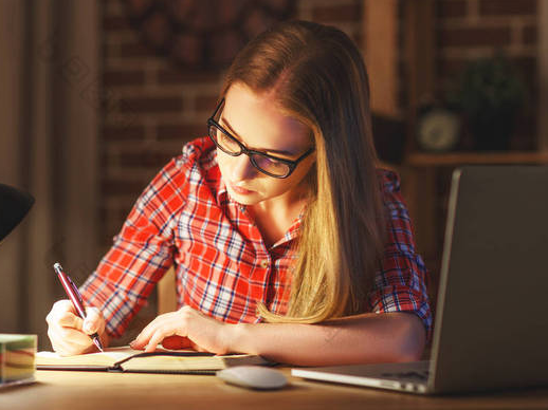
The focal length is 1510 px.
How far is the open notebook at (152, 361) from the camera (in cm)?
197.6
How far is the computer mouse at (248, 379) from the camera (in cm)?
181.5
